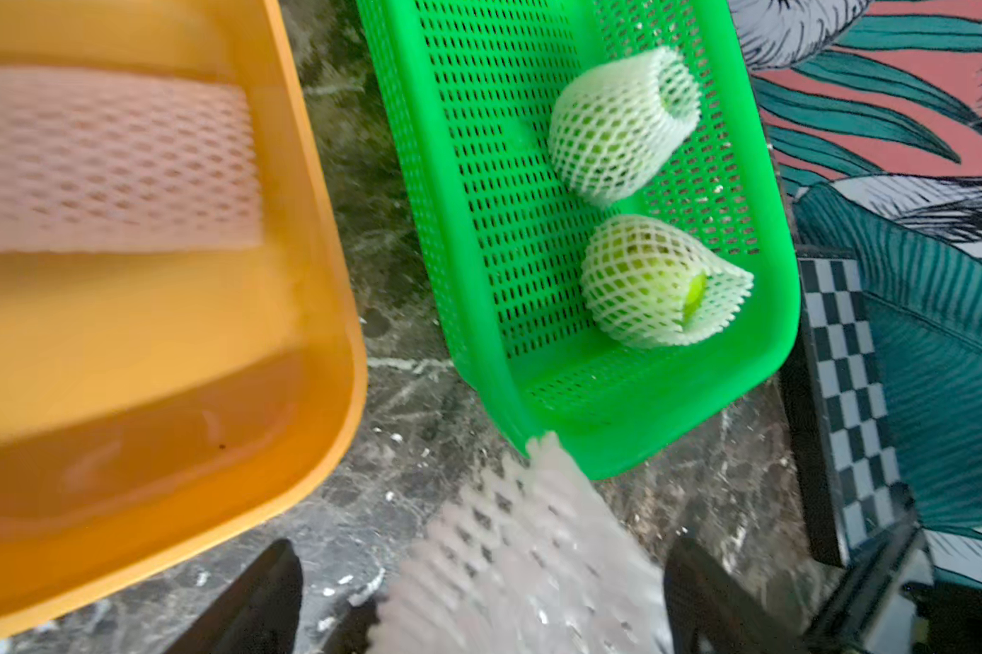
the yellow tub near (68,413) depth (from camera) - 7.7 inches
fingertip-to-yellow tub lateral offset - 6.6 inches to the left
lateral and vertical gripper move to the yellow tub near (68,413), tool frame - 6.6 inches to the left, 1.7 inches down
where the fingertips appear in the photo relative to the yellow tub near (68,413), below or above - below
